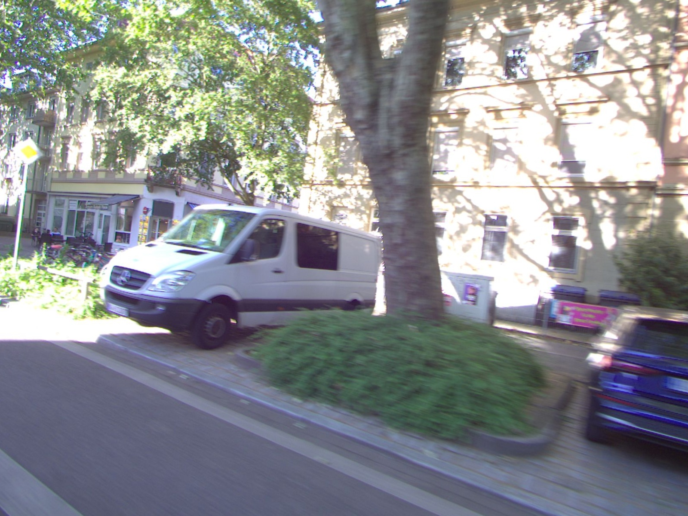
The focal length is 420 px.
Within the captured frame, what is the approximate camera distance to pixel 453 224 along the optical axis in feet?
55.6

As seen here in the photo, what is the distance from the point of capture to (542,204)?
15.2m

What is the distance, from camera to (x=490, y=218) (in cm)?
1619

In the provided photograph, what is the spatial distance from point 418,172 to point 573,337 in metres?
9.55

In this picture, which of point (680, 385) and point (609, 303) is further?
point (609, 303)

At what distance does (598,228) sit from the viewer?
14.2m

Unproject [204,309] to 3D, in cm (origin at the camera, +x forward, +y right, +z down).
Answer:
(616, -201, 72)

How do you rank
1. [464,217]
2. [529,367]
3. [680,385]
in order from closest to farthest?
[680,385], [529,367], [464,217]

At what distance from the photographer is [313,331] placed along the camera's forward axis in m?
5.35

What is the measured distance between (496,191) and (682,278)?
21.9ft

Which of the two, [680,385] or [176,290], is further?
[176,290]

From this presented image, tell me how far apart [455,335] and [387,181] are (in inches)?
81.7

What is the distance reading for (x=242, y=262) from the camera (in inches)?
259

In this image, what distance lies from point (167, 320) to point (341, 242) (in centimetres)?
405

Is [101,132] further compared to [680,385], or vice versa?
[101,132]

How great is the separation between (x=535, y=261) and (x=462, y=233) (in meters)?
2.89

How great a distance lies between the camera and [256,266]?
6859 mm

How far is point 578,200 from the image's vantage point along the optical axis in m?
14.6

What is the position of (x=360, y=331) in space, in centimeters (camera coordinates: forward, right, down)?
(527, 21, 88)

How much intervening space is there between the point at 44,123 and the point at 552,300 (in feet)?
131

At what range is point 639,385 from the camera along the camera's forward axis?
3.72 metres

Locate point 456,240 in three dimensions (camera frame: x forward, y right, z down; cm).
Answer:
(1684, 450, -68)

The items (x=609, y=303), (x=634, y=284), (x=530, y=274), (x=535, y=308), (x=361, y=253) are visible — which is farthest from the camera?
(x=530, y=274)
